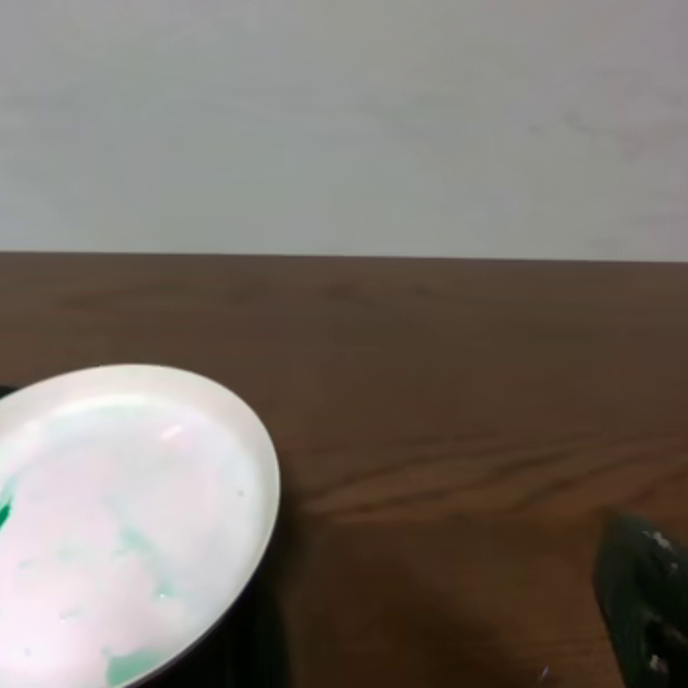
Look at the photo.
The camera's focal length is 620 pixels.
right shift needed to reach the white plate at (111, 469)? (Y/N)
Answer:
N
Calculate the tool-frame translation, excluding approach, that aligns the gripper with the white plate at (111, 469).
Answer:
8.4 centimetres left, 11.5 centimetres down
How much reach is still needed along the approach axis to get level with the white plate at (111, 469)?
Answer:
Roughly 18.2 centimetres
